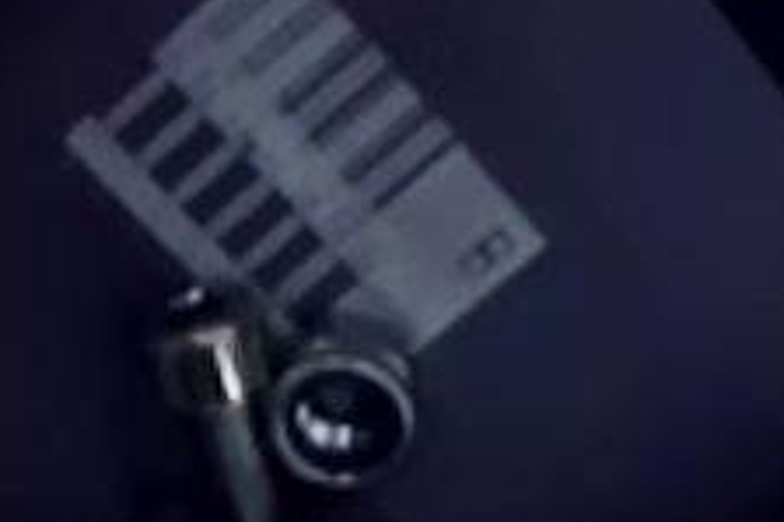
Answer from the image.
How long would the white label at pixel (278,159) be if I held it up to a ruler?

50 millimetres

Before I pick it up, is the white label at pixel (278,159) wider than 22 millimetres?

Yes

